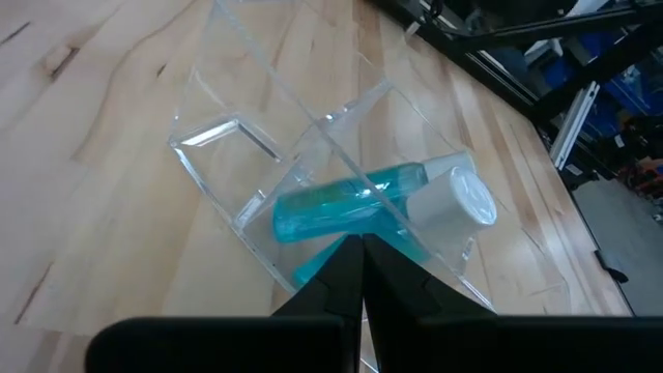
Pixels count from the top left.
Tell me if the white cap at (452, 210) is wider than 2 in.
No
